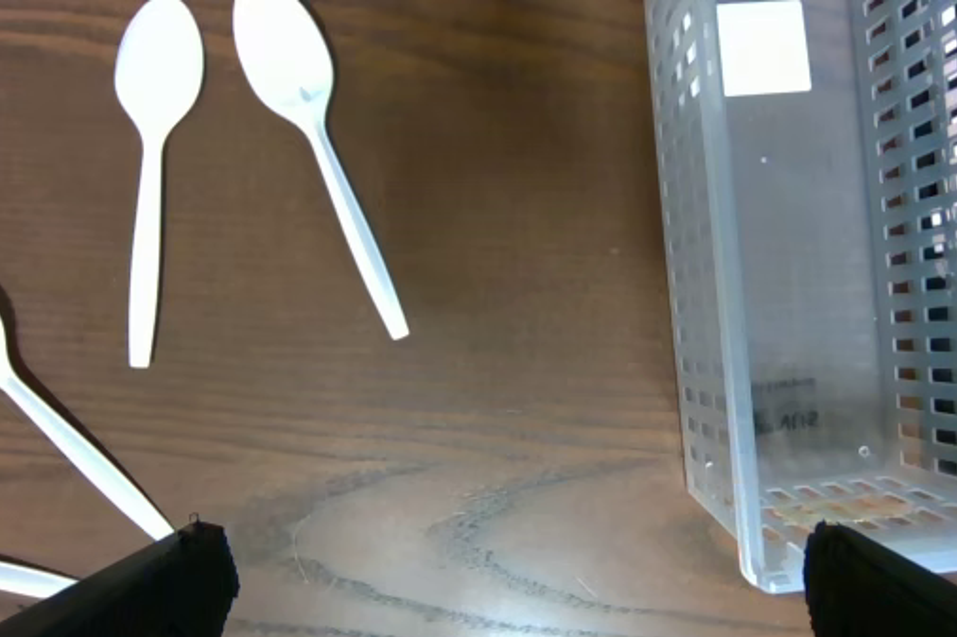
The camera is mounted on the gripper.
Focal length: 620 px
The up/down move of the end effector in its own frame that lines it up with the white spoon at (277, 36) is 2.9in up.
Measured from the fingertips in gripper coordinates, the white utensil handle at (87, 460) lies 7.5in left, 3.8in down and 6.0in forward.
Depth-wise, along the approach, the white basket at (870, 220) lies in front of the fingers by 8.9in.
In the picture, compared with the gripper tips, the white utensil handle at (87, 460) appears higher.
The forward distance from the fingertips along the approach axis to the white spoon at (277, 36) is 9.5in.
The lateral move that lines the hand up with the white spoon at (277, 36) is 4.2in left.
